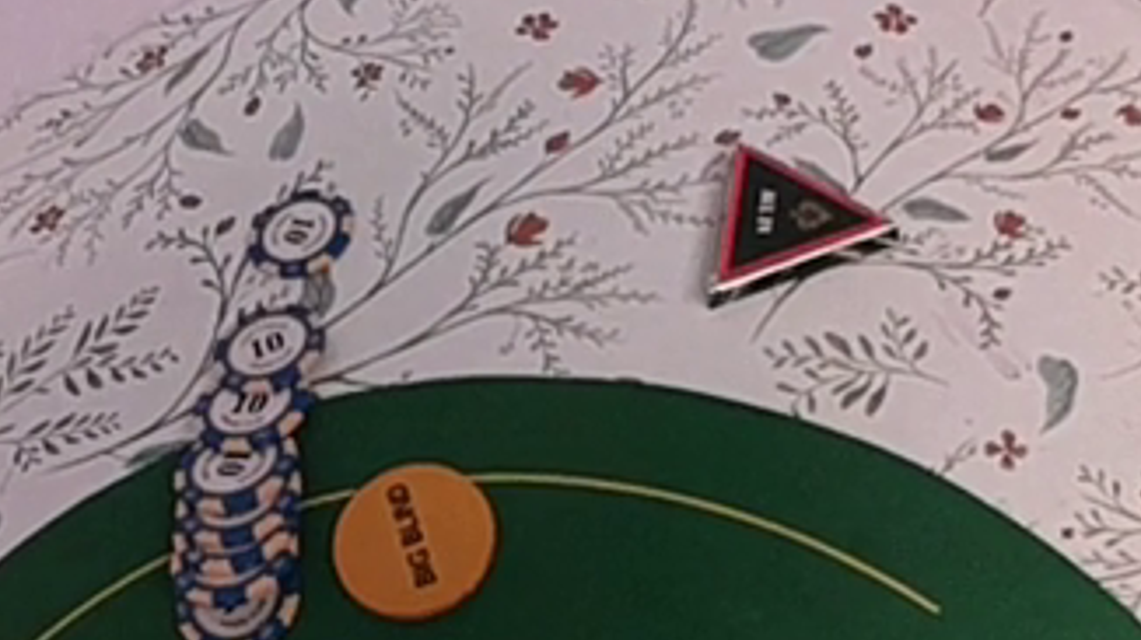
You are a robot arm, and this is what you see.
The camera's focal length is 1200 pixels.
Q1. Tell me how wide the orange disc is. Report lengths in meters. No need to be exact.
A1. 0.05 m.

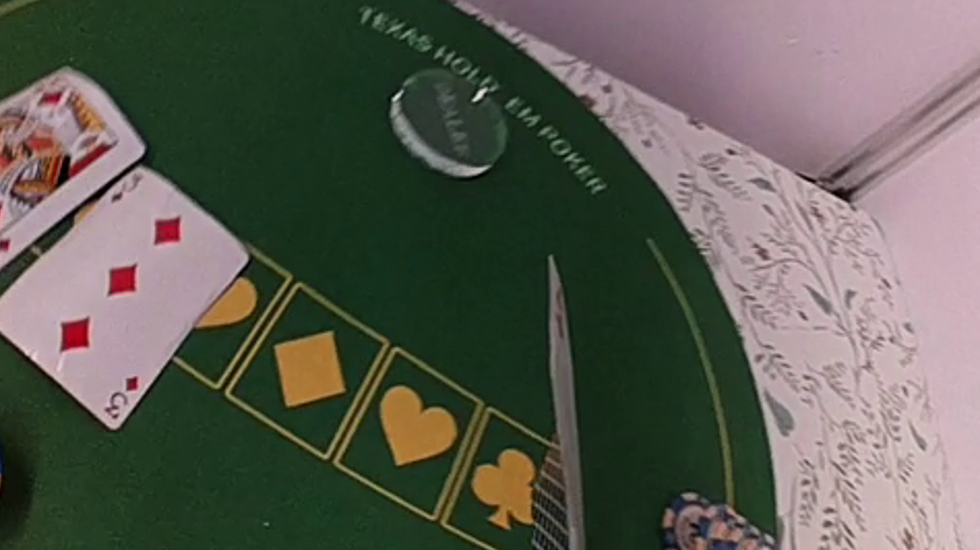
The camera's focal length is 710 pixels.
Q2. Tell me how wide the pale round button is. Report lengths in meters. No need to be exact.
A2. 0.06 m.

